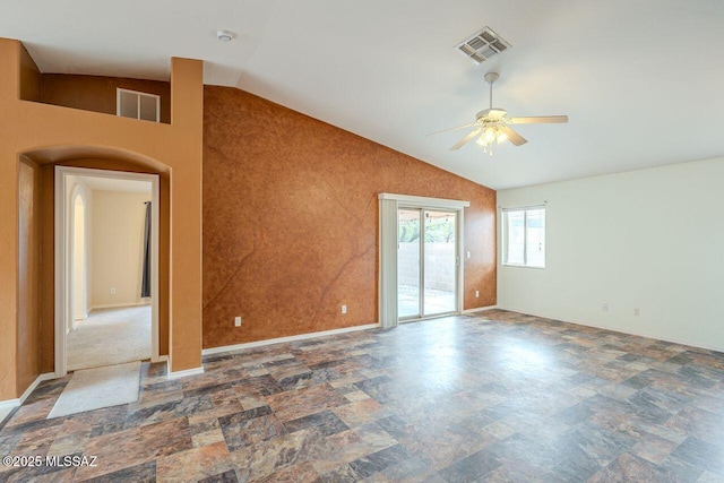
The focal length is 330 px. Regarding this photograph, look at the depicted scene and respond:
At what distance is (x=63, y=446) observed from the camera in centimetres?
235

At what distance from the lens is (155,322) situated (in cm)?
399

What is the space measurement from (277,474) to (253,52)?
385 cm

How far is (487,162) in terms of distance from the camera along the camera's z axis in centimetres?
570

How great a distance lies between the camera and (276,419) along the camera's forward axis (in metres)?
2.72

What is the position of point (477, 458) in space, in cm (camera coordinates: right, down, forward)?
(79, 148, 224)

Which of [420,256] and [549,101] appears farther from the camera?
[420,256]

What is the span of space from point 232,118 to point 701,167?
21.2 ft

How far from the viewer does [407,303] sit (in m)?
6.12

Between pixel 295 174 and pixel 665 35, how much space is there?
13.5ft

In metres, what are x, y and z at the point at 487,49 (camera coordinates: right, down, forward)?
(1.10, -1.70, 2.91)

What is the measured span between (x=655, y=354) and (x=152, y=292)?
6.44m

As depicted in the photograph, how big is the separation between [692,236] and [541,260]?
2233mm

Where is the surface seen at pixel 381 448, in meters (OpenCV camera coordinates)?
(0.14, 1.47, 2.34)

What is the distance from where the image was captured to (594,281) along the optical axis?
5.68 meters

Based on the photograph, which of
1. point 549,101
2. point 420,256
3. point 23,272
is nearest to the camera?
point 23,272

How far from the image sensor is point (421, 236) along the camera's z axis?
6176mm

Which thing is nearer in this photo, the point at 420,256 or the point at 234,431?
the point at 234,431

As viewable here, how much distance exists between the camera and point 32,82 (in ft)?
10.6

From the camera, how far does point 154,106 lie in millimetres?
3893

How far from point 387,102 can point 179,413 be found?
4.03 meters

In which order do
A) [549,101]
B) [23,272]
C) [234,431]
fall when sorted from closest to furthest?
[234,431] → [23,272] → [549,101]

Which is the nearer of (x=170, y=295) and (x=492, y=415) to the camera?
(x=492, y=415)
